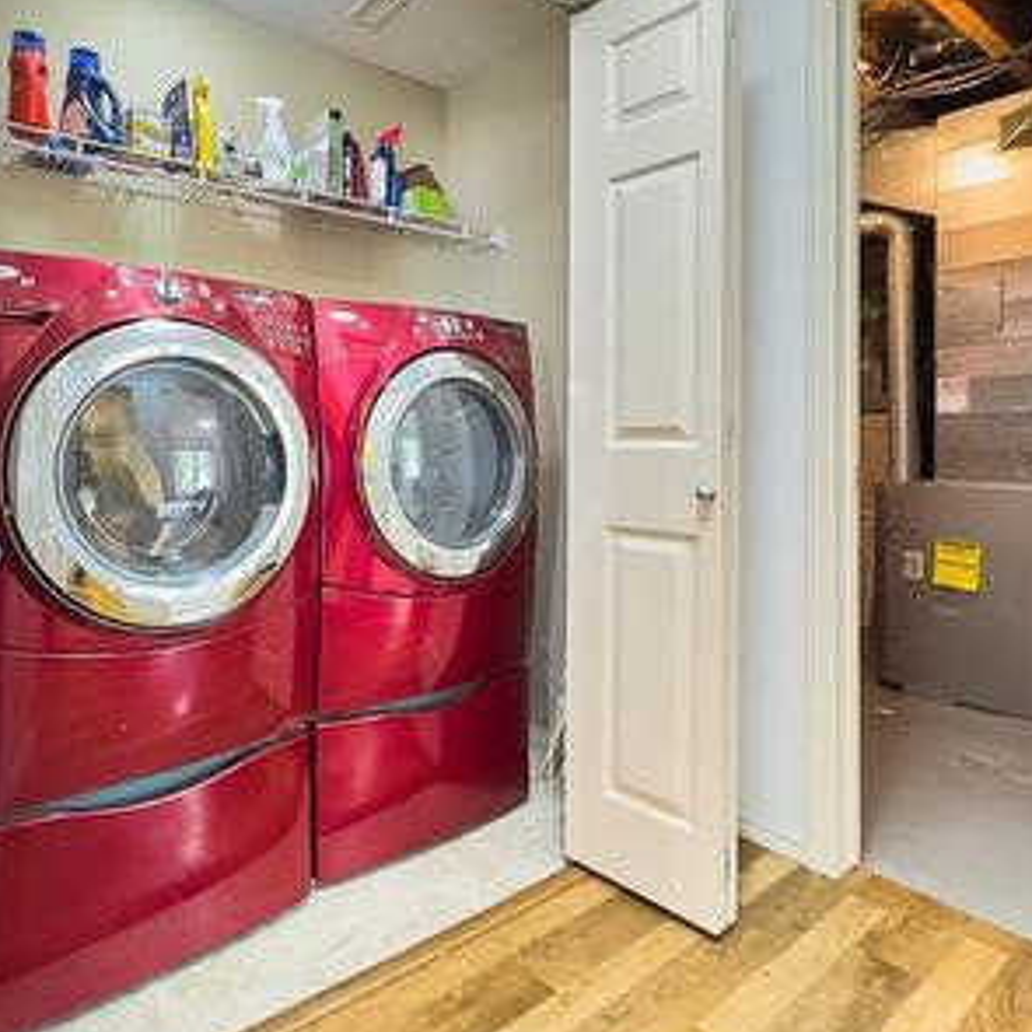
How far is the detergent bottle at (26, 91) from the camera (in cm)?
165.7
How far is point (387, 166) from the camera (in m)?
2.23
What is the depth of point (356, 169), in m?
2.16
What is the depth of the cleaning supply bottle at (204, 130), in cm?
187.2
